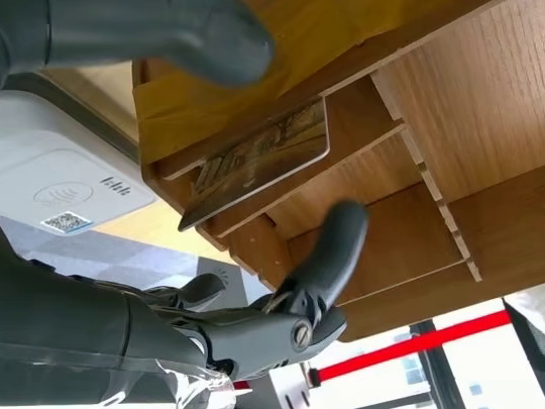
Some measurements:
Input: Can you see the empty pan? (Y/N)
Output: N
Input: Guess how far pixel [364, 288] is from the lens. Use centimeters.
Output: 24.9 centimeters
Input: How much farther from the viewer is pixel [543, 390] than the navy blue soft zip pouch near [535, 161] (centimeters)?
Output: Not in frame
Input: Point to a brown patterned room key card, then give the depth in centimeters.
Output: [258, 157], 14.5 centimeters
